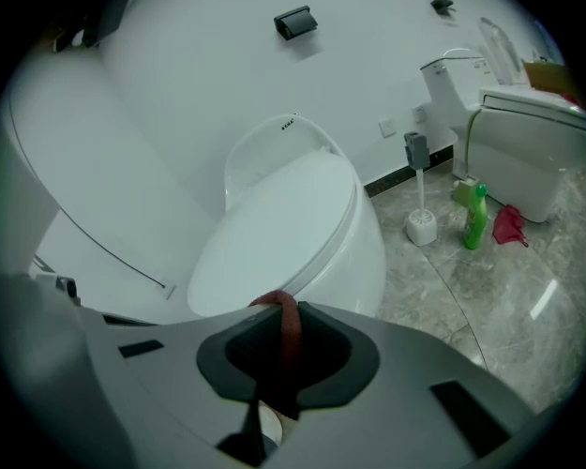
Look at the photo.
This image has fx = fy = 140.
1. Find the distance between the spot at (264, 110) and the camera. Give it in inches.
22.5 in
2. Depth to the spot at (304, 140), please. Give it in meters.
0.391 m
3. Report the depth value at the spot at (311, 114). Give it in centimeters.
57.8 cm
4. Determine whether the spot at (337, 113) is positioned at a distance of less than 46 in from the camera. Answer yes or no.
yes
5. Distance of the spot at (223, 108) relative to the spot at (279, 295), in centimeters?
91.6 cm
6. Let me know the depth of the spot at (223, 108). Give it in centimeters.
55.5 cm
